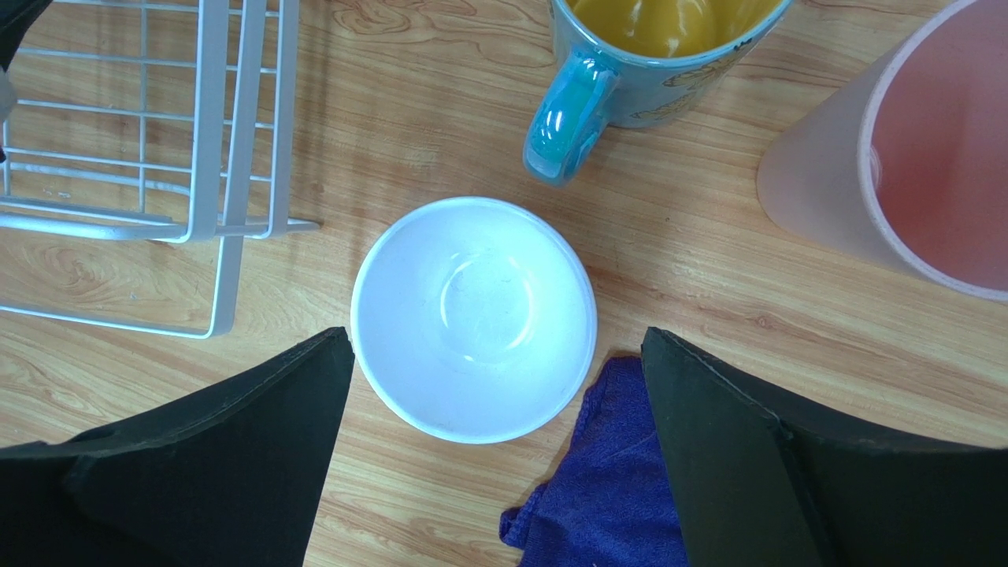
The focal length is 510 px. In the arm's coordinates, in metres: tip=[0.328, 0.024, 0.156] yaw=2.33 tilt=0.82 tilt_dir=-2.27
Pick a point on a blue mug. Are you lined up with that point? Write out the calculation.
Blue mug: at (620, 89)
Where the gripper would land if lowered vertically: (527, 296)
Gap right in the picture ≈ 0.040 m
Gap up in the picture ≈ 0.085 m
Picture right, in the arm's axes = (cos(yaw), sin(yaw)) = (cos(2.33), sin(2.33)) = (-0.688, 0.725)
Picture up, in the arm's axes = (-sin(yaw), cos(yaw)) = (-0.725, -0.688)
Move = gap right * picture right + gap up * picture up = 0.040 * (-0.688, 0.725) + 0.085 * (-0.725, -0.688) = (-0.089, -0.029) m
New position = tip + move = (0.328, 0.024) + (-0.089, -0.029) = (0.239, -0.005) m
Distance to move = sqrt((-0.089)^2 + (-0.029)^2) = 0.094 m
Lined up (within 0.02 m)? 0.094 >= 0.02, so no
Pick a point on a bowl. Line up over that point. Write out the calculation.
Bowl: at (474, 317)
Where the gripper would land if lowered vertically: (527, 296)
Gap right in the picture ≈ -0.030 m
Gap up in the picture ≈ -0.013 m
Picture right, in the arm's axes = (cos(yaw), sin(yaw)) = (cos(2.33), sin(2.33)) = (-0.688, 0.725)
Picture up, in the arm's axes = (-sin(yaw), cos(yaw)) = (-0.725, -0.688)
Move = gap right * picture right + gap up * picture up = -0.030 * (-0.688, 0.725) + (-0.013) * (-0.725, -0.688) = (0.030, -0.013) m
New position = tip + move = (0.328, 0.024) + (0.030, -0.013) = (0.358, 0.011) m
Distance to move = sqrt(0.030^2 + (-0.013)^2) = 0.033 m
Lined up to begin with (within 0.02 m)? 0.033 >= 0.02, so no
